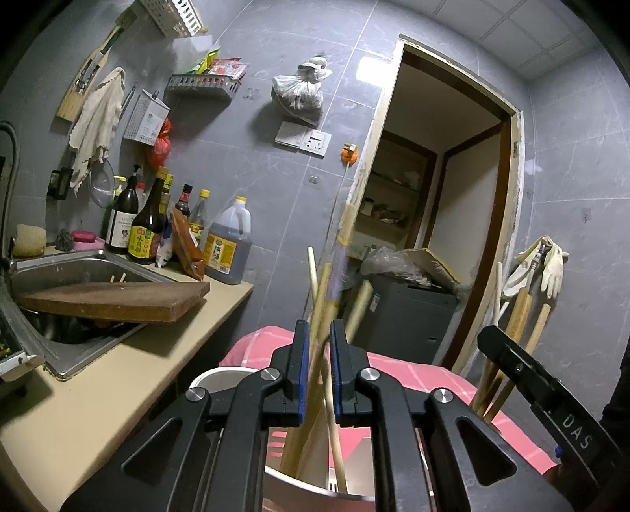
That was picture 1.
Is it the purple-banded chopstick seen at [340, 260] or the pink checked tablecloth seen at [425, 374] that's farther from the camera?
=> pink checked tablecloth
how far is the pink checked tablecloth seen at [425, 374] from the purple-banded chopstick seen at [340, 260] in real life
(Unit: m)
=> 0.417
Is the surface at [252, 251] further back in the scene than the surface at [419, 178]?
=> no
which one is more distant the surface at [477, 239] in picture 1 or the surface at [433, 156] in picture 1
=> surface at [433, 156] in picture 1
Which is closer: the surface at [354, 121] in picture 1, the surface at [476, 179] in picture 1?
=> surface at [354, 121] in picture 1
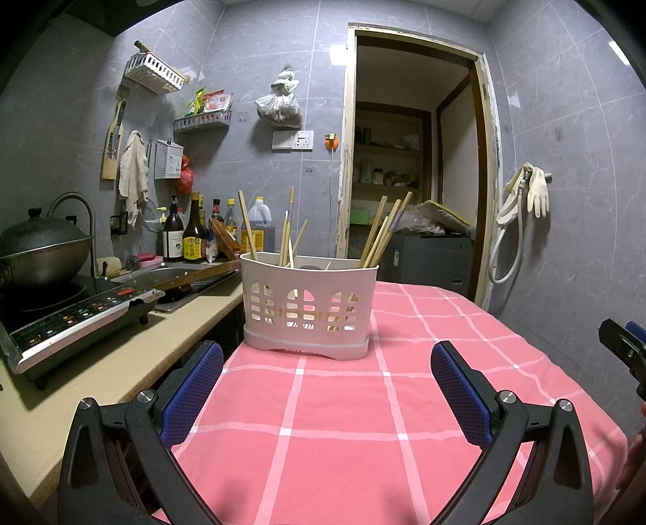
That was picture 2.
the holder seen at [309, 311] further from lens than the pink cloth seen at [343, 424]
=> yes
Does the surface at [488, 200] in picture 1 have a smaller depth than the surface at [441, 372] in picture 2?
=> no
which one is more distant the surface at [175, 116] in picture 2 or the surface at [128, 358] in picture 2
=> surface at [175, 116] in picture 2
